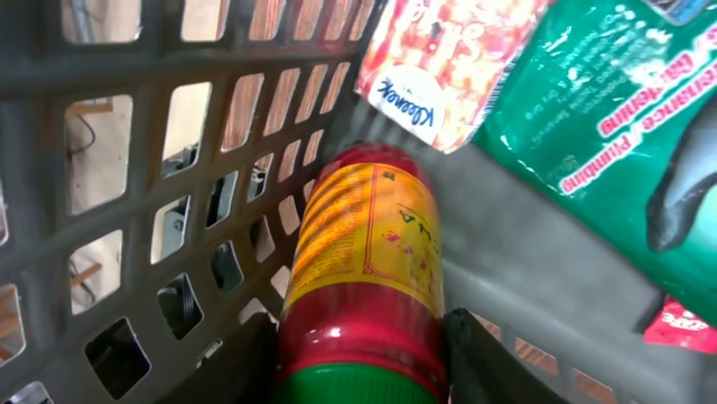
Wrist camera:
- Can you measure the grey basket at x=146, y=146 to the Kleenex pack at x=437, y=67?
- 10.3cm
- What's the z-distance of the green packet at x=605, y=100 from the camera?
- 13.4cm
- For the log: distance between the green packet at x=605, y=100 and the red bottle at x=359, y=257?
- 11.3cm
